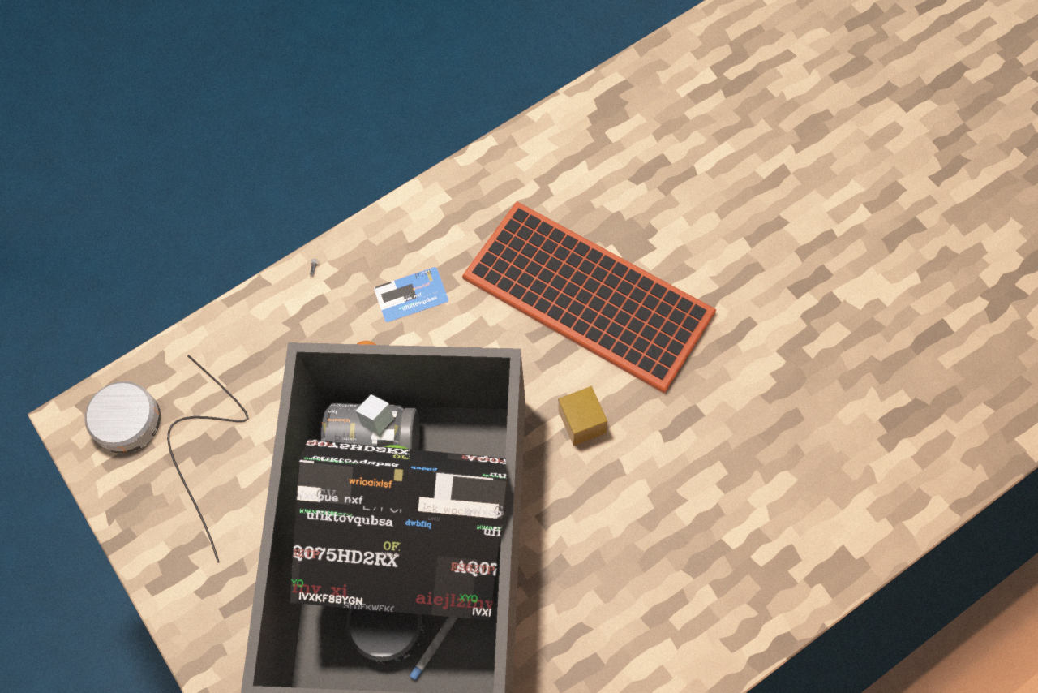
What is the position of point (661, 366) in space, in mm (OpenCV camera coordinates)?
(176, 25, 1406)

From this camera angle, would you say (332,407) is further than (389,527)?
Yes

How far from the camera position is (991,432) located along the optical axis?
1.374 m

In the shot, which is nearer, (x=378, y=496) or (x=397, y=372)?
(x=378, y=496)

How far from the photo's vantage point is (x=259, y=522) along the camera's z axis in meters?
1.363

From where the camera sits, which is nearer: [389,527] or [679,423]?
[389,527]

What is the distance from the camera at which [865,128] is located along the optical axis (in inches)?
61.03

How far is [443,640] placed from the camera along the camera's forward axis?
1.298m

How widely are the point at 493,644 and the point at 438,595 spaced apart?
152mm

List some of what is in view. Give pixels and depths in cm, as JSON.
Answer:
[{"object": "box", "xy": [397, 529], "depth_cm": 115.8}, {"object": "can", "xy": [122, 417], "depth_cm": 138.6}]

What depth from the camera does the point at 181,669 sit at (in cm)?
129.9

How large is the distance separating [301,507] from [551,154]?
2.108ft

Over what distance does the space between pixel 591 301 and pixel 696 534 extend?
1.047ft

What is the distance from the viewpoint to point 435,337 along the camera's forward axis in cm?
145.1

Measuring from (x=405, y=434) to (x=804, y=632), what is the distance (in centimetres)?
50.8

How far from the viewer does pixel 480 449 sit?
1.387 metres

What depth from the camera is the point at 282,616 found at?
1.233m

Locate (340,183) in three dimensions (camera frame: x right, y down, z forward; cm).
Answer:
(-39.4, -36.0, 252.1)
